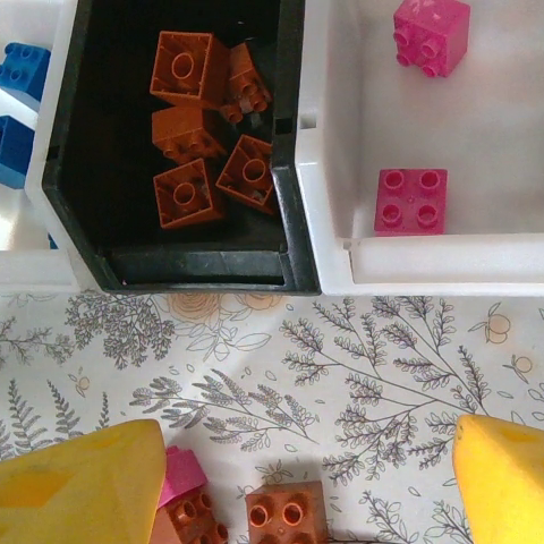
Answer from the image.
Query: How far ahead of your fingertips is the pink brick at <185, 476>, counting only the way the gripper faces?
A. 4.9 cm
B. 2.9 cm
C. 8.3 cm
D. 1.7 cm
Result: C.
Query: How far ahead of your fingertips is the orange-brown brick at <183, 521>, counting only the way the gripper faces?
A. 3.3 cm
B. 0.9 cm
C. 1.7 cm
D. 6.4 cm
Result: D.
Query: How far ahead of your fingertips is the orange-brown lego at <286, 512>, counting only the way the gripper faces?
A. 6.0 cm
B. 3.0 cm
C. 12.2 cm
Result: A.
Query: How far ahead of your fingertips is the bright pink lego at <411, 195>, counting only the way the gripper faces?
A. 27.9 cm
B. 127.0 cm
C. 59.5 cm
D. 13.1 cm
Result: D.
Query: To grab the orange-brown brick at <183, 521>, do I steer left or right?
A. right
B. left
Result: B.
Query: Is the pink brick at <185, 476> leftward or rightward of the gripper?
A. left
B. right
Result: A.
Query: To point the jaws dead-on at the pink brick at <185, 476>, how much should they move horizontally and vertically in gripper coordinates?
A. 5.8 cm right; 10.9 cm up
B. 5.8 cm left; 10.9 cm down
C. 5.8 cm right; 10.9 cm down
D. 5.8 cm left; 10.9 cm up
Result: B.
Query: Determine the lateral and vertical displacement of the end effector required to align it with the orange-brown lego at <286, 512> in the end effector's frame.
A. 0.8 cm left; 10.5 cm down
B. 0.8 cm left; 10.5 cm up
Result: A.
